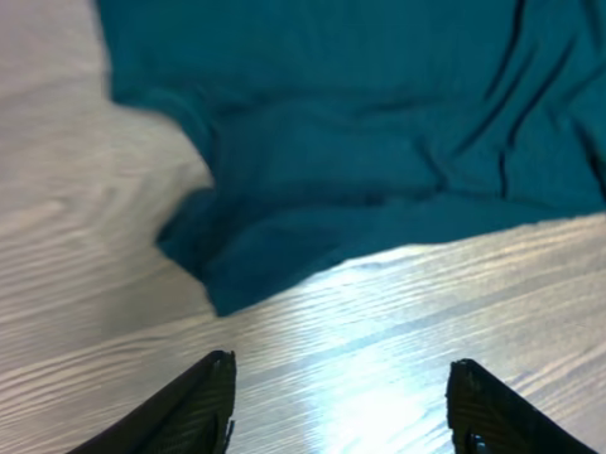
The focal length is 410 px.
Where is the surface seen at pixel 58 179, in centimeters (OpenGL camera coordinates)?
(-19.2, 3.7, -34.4)

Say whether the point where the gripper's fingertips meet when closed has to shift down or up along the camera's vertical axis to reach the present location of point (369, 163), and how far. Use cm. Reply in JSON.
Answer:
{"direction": "up", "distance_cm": 9.0}

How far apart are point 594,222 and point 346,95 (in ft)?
0.90

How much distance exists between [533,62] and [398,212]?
0.19 meters

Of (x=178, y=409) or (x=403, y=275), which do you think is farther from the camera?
(x=403, y=275)

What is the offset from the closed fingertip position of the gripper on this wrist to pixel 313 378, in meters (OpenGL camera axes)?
(0.002, -0.105, -0.279)

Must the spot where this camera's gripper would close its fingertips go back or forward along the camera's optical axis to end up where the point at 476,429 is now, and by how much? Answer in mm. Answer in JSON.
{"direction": "back", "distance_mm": 19}

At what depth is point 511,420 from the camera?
61 mm

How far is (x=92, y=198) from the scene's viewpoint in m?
0.35

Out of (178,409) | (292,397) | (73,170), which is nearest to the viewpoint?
(178,409)

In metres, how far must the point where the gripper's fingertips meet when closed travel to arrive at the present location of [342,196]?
0.27

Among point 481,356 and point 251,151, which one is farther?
point 481,356

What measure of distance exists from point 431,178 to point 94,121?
28.3cm

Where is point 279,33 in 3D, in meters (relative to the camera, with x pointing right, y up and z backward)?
(-0.018, 0.161, -0.343)

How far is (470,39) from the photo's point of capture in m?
0.35

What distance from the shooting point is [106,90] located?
13.35 inches

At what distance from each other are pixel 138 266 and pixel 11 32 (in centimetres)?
20.0

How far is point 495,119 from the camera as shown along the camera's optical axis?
0.36 meters

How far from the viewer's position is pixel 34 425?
36.2cm

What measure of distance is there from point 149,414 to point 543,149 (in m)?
0.40

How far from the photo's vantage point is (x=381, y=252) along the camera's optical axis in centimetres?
36.7

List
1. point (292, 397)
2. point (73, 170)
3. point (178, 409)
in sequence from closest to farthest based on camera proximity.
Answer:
point (178, 409), point (73, 170), point (292, 397)

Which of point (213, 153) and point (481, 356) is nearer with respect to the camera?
point (213, 153)

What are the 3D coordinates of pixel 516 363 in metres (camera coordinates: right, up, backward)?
(0.213, -0.137, -0.387)

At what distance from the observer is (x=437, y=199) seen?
0.36 metres

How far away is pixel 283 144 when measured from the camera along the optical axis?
351 millimetres
